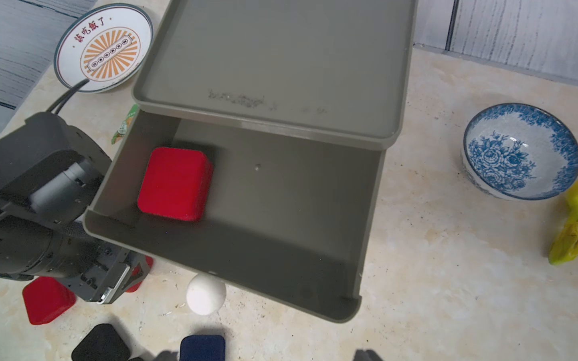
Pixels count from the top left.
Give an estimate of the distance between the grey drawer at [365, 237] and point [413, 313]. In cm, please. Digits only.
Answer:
23
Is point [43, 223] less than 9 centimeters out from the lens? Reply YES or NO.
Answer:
NO
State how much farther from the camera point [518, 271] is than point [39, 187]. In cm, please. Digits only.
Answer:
17
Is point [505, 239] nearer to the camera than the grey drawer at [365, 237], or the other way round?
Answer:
grey drawer at [365, 237]
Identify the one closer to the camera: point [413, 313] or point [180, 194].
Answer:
point [180, 194]
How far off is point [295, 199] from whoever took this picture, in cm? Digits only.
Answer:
23
